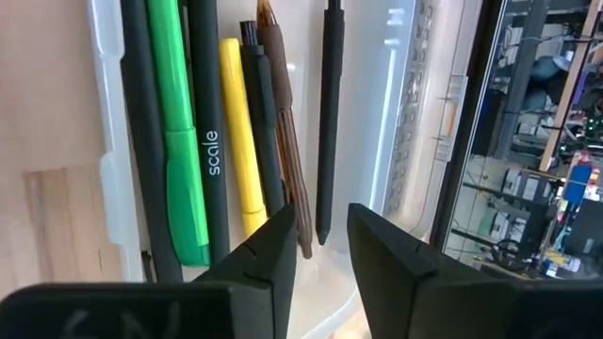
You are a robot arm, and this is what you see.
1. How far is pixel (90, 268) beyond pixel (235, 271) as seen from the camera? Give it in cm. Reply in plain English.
Pixel (90, 268) sits deeper in the scene than pixel (235, 271), by 5.1 centimeters.
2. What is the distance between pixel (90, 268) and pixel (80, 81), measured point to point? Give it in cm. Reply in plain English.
Pixel (90, 268) and pixel (80, 81) are 6.7 centimeters apart.
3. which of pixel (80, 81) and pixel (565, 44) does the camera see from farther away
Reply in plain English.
Measured from the camera, the farther of pixel (80, 81) and pixel (565, 44) is pixel (565, 44).
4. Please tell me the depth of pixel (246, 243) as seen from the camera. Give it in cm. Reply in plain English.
Relative to the camera, pixel (246, 243) sits at a depth of 7.4 centimeters.
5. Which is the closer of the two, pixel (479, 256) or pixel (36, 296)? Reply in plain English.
Of pixel (479, 256) and pixel (36, 296), the camera is closer to pixel (36, 296).
